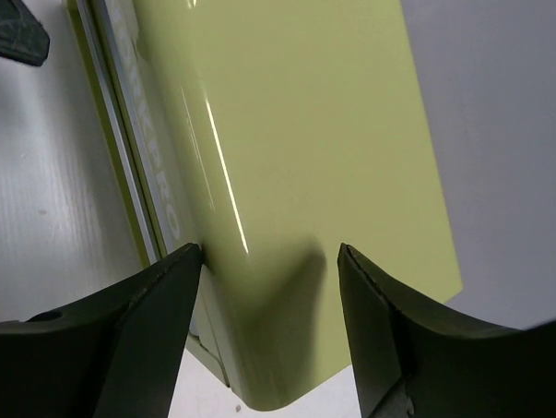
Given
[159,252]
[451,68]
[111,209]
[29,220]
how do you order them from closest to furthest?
1. [159,252]
2. [29,220]
3. [111,209]
4. [451,68]

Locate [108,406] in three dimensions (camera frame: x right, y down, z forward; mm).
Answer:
(-35, 41, 74)

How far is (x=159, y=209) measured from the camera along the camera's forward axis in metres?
0.183

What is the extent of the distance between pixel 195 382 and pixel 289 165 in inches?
10.51

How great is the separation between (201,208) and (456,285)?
15.2cm

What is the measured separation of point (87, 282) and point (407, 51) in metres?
0.289

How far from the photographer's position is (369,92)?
18.1 cm

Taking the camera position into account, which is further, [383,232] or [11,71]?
[11,71]

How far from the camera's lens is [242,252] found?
0.144 meters

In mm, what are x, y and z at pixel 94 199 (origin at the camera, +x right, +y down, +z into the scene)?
(-153, -8, 303)

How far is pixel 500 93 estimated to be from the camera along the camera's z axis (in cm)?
33.5

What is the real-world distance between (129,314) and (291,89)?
0.378 feet

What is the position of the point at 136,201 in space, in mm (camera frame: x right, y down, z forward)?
(-96, -5, 248)

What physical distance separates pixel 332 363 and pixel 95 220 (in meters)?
0.235

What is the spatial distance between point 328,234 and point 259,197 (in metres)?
0.037

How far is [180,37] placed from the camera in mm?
137

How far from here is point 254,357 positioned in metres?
0.146

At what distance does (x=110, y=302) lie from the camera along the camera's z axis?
0.285 ft

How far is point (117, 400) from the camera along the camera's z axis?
0.077 metres

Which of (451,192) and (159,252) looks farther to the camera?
(451,192)

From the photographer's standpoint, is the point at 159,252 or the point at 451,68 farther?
the point at 451,68

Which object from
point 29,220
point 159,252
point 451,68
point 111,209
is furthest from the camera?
point 451,68

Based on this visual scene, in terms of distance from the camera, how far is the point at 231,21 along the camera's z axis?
0.479ft
